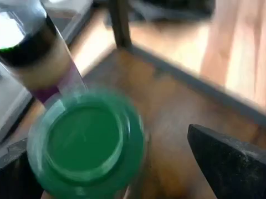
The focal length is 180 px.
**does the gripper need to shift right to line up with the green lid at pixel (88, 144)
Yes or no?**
no

